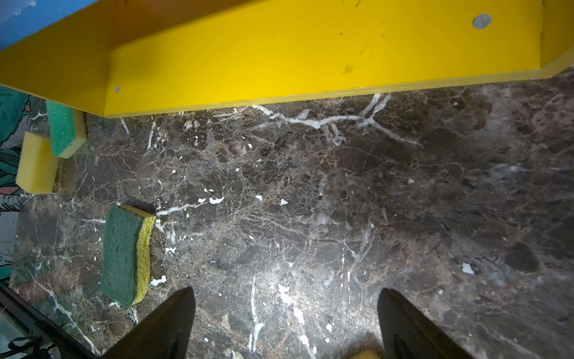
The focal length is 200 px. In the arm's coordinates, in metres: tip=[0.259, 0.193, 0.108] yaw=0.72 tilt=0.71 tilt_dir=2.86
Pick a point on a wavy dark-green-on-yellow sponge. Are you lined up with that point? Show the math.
Wavy dark-green-on-yellow sponge: at (124, 281)
Where the gripper would land, going straight down: (327, 256)
Offset right in the image ≈ -0.256 m
Offset up in the image ≈ -0.045 m
Image right, in the arm's axes = (cos(yaw), sin(yaw)) = (cos(0.72), sin(0.72)) = (0.752, 0.659)
Image up, in the arm's axes = (-sin(yaw), cos(yaw)) = (-0.659, 0.752)
Move = offset right × image right + offset up × image up = -0.256 × (0.752, 0.659) + (-0.045) × (-0.659, 0.752) = (-0.163, -0.203) m
Goal = tip + move = (0.259, 0.193) + (-0.163, -0.203) = (0.096, -0.010) m
Distance to move = √((-0.163)² + (-0.203)²) = 0.260 m
Lined up (within 0.02 m)? 0.260 ≥ 0.02, so no
